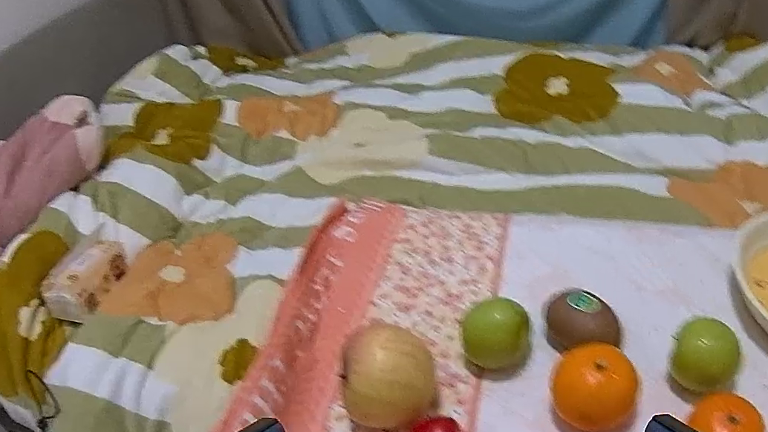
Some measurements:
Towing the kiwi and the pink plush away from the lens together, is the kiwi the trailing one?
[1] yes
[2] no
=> [1] yes
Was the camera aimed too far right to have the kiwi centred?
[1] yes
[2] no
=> [2] no
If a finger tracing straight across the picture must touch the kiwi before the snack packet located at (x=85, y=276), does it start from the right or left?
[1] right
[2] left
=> [1] right
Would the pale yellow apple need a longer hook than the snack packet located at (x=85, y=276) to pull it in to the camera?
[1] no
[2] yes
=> [1] no
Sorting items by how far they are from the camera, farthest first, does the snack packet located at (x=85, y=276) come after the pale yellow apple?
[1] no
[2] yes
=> [1] no
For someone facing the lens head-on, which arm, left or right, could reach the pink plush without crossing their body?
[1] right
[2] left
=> [1] right
